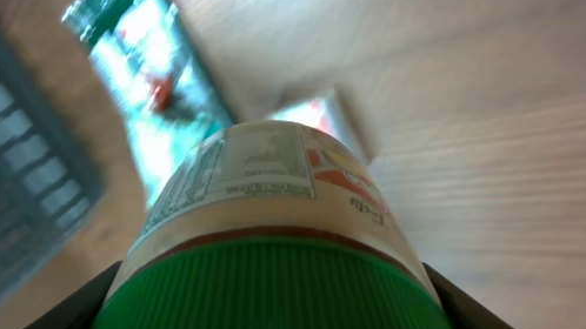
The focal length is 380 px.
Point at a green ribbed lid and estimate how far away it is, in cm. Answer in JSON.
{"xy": [195, 301], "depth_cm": 5.8}
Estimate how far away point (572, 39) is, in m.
0.193
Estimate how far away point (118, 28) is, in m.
0.346
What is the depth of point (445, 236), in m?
0.294
